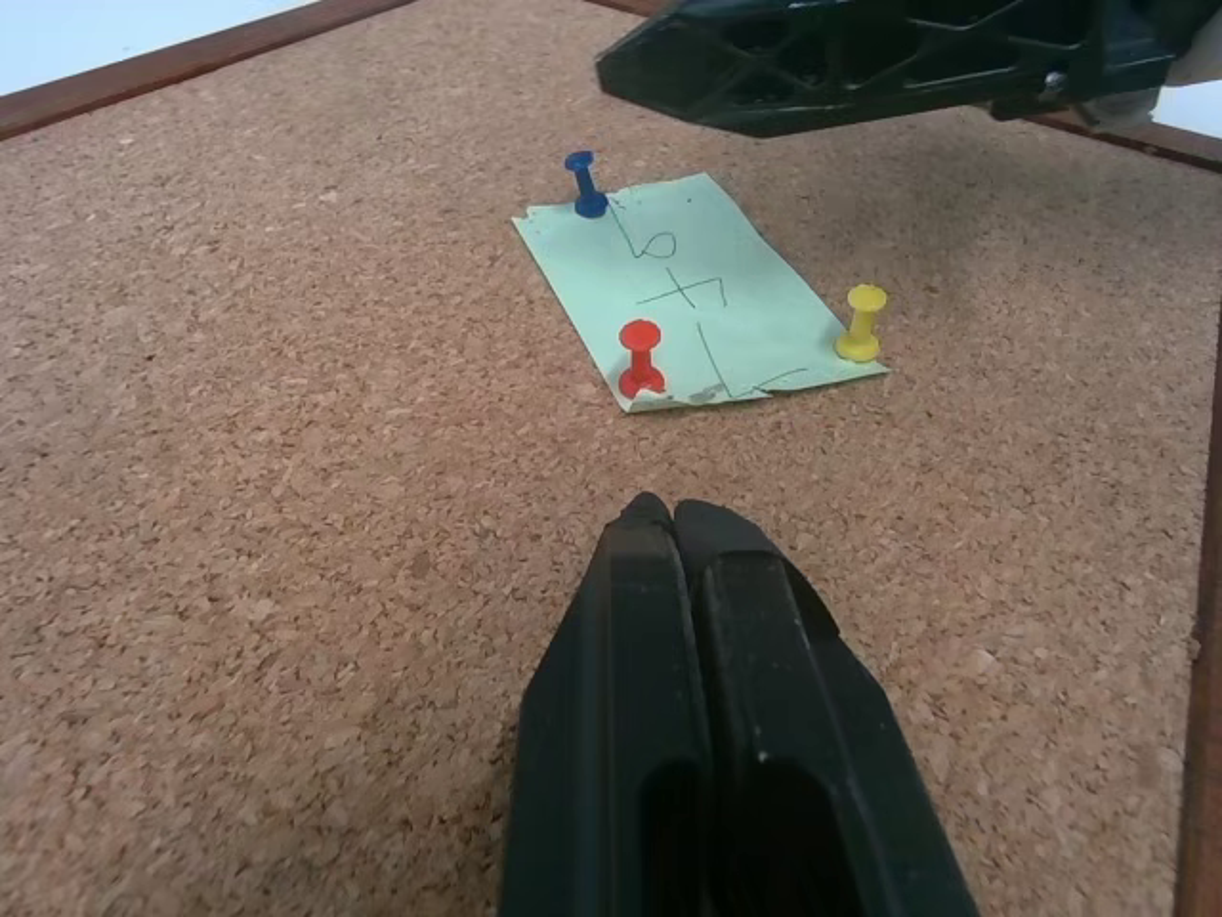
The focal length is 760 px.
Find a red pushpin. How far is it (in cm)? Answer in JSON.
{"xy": [638, 335], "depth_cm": 12.5}
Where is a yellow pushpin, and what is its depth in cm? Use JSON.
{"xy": [854, 344], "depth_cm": 14.0}
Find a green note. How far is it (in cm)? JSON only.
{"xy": [676, 258], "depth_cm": 16.2}
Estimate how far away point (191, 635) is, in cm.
9.6
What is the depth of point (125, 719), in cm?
8.8
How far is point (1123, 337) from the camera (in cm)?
15.3
